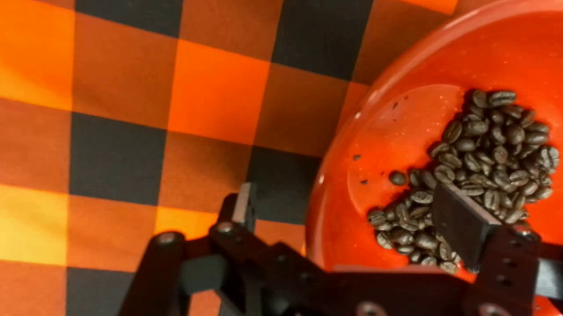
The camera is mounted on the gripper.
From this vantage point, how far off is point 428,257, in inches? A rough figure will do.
7 inches
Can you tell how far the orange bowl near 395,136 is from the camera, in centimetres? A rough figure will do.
17 centimetres
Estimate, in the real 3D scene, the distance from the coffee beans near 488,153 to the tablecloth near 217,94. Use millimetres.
136 millimetres
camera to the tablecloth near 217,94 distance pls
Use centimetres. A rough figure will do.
15 centimetres
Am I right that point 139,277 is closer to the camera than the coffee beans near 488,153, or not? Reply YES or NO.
YES
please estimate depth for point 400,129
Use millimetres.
164 millimetres
